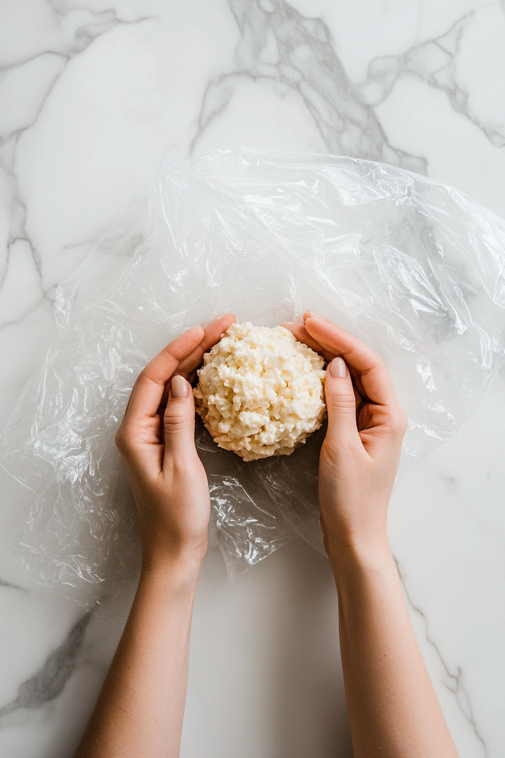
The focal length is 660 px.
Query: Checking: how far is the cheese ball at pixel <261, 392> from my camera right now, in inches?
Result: 17.5 inches
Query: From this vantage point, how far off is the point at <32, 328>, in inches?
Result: 20.8 inches
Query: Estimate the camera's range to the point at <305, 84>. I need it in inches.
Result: 21.4 inches
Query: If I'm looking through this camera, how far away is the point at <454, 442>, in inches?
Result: 21.0 inches
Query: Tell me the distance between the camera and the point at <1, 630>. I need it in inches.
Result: 20.1 inches
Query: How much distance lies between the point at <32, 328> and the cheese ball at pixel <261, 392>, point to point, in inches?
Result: 8.1 inches
